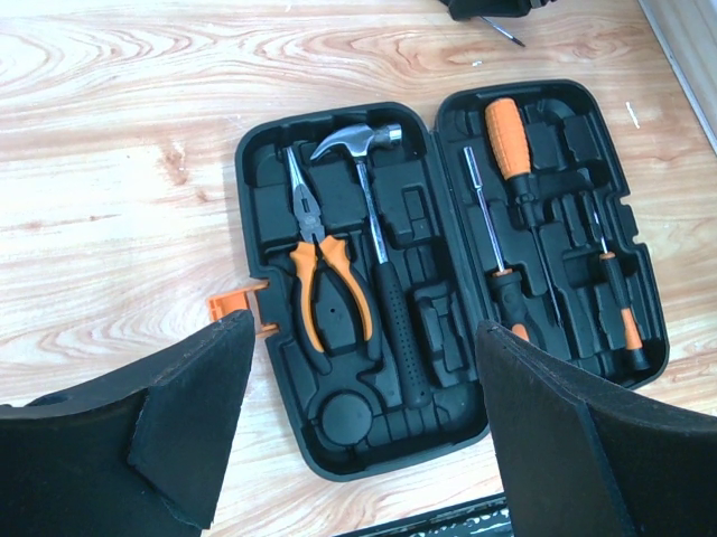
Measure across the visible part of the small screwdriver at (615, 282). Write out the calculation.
Physical size ~ 13.0 cm
Edge pixels: (594, 210), (641, 369)
Size in pixels = sqrt((641 - 594)**2 + (369 - 210)**2) = 166 px
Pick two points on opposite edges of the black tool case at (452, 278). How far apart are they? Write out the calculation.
Physical size ~ 23.4 cm
Edge pixels: (414, 112), (487, 426)
Size in pixels = sqrt((487 - 414)**2 + (426 - 112)**2) = 322 px
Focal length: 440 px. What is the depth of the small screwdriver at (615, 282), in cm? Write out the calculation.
Distance from the camera = focal length * physical size / size in pixels = 440 * 13.0 / 166 = 34.5 cm
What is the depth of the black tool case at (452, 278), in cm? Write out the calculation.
Distance from the camera = focal length * physical size / size in pixels = 440 * 23.4 / 322 = 32.0 cm
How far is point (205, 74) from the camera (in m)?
0.34
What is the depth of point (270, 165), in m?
0.32
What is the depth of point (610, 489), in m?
0.07
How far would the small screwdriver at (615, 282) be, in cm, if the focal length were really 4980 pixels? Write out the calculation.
Distance from the camera = focal length * physical size / size in pixels = 4980 * 13.0 / 166 = 390.0 cm
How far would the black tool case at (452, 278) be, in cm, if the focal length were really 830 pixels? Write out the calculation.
Distance from the camera = focal length * physical size / size in pixels = 830 * 23.4 / 322 = 60.3 cm
